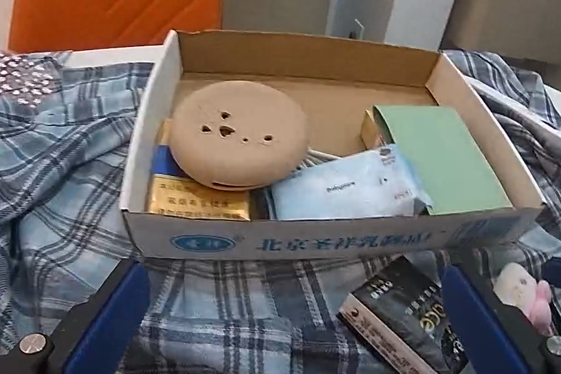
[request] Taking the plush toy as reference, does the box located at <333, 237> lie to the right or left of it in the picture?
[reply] left
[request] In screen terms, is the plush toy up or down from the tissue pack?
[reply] down
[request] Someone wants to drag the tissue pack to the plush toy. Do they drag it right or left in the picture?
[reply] right
